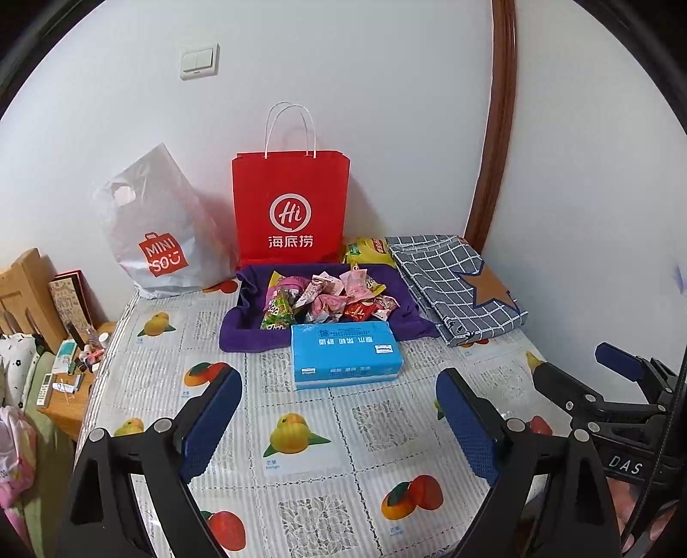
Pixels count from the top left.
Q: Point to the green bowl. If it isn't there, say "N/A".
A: N/A
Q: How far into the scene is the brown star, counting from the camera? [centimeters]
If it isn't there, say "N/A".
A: 57.9
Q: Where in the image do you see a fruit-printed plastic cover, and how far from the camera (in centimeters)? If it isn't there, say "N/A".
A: (301, 429), 31.8 cm
